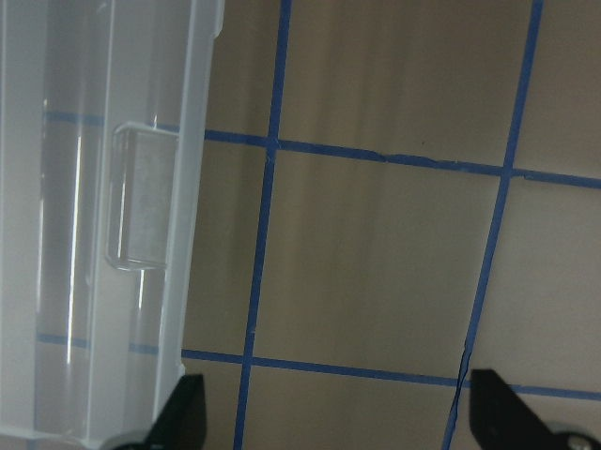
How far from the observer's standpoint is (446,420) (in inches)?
19.54

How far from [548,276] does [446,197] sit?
0.466 ft

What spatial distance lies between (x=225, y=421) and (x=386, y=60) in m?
0.424

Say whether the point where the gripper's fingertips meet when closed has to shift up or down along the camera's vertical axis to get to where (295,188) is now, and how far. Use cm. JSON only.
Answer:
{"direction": "up", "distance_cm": 9.4}

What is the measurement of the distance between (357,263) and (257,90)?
0.202m

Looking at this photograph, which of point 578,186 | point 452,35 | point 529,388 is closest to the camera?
point 452,35

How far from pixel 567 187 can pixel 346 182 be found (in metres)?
0.224

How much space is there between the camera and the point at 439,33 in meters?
0.412

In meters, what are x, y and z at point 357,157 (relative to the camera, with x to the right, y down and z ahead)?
(0.055, -0.068, 0.436)

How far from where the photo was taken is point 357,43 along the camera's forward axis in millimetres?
414

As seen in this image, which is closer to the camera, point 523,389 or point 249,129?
point 249,129

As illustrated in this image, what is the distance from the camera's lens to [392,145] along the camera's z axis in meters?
0.434

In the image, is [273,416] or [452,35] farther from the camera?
[273,416]

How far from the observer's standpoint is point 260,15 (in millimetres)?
409

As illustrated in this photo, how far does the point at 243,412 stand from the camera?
0.495m

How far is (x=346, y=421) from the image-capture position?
0.497 metres

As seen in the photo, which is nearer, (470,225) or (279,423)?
(470,225)

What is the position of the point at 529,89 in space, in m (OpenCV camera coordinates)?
(0.220, -0.132, 0.422)

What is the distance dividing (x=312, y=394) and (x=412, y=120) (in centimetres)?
31.5

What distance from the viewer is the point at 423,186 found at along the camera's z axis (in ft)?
1.449

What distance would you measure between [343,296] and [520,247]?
192 mm

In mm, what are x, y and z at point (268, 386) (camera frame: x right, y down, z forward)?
(-38, 181, 488)

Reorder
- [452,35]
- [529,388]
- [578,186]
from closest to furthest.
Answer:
[452,35], [578,186], [529,388]

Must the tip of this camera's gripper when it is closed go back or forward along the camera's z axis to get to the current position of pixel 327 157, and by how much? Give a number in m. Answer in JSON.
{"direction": "forward", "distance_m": 0.276}

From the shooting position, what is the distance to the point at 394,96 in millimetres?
424

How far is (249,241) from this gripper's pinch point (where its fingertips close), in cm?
30.5

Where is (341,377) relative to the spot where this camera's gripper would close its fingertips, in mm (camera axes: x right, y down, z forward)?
(31, 112, 326)
